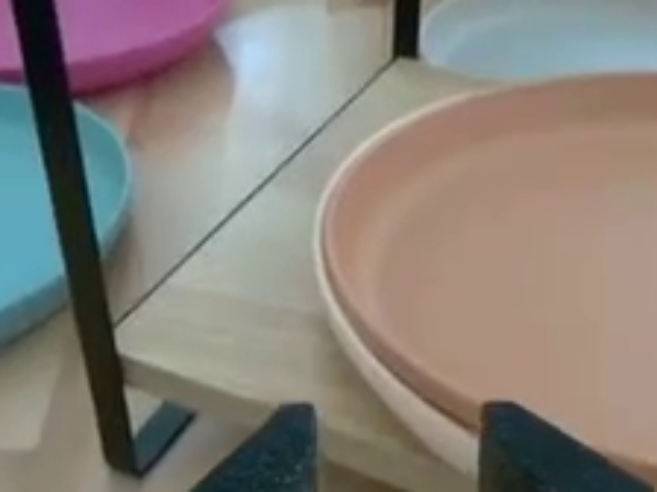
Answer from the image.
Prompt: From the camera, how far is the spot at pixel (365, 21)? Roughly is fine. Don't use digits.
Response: fifty-two centimetres

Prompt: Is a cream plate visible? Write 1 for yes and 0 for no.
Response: 1

